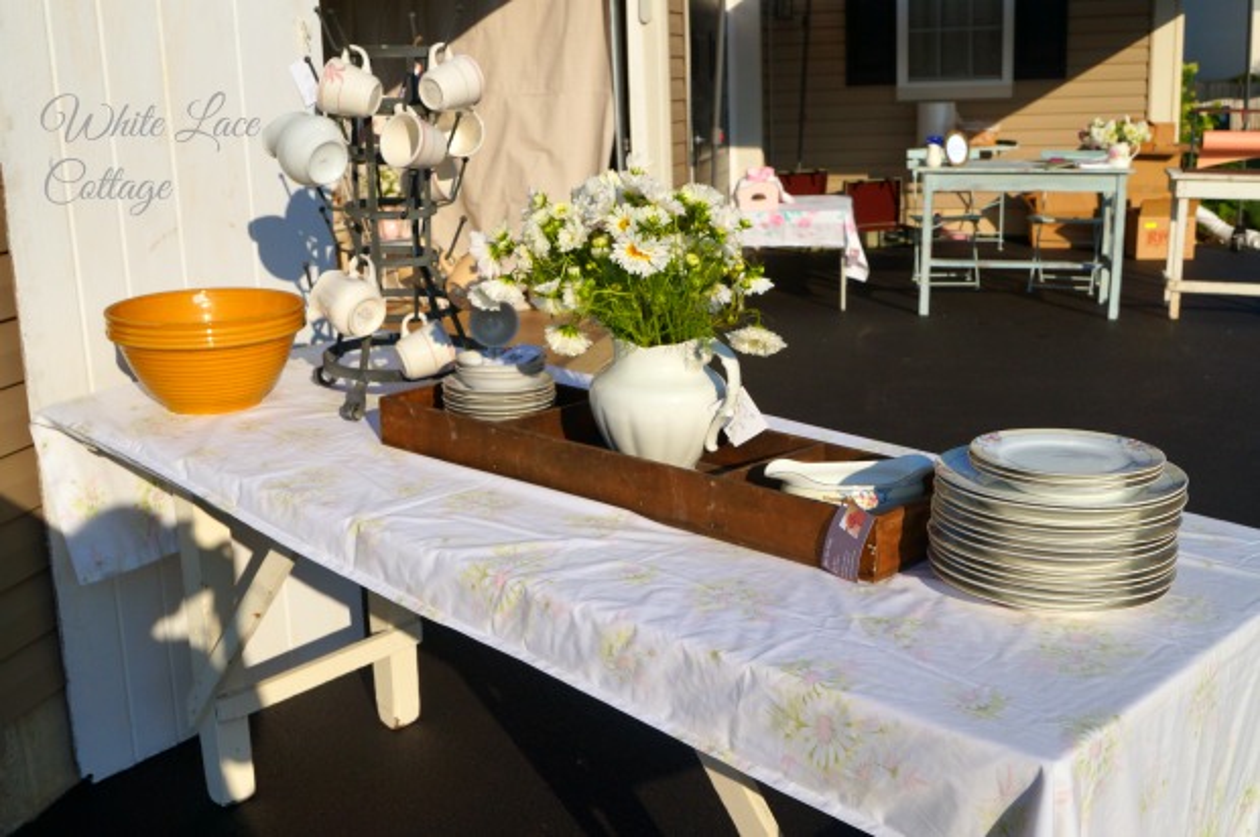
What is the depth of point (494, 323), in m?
2.32
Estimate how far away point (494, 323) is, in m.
2.32
